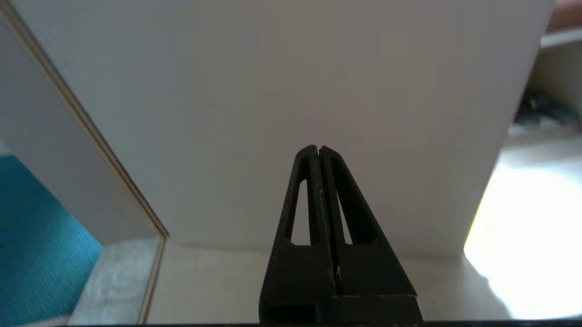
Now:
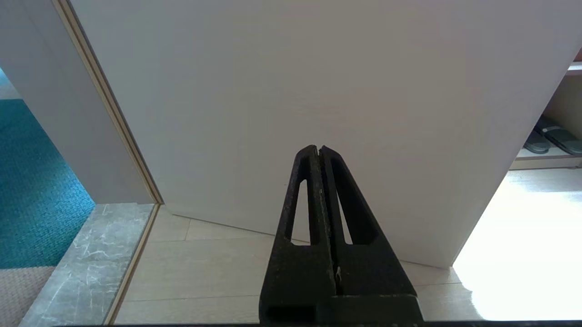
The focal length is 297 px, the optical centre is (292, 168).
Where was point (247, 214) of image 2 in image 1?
[252, 234]
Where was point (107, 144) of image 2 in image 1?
[105, 187]
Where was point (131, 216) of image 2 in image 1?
[139, 253]
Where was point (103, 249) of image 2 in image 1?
[116, 291]
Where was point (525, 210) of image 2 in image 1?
[526, 189]
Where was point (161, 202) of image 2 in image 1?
[165, 233]
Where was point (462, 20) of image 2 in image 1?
[428, 22]
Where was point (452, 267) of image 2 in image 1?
[462, 257]
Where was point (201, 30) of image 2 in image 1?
[180, 67]
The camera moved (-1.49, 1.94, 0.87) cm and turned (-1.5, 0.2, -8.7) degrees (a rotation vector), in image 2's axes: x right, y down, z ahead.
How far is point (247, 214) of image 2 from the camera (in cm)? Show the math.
Match in image 1: (252, 234)
Lens distortion: small
Corrected for the turn = (252, 234) rotated by (1.5, -0.2, 8.7) degrees = (242, 219)
Disparity in x = 242 - 247 = -5 px, too small to triangulate
Depth ≈ 93.9 cm
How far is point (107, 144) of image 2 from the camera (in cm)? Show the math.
Match in image 1: (105, 187)
Lens distortion: small
Corrected for the turn = (105, 187) rotated by (1.5, -0.2, 8.7) degrees = (103, 151)
Disparity in y = 151 - 144 = 7 px, too small to triangulate
Depth ≈ 89.4 cm
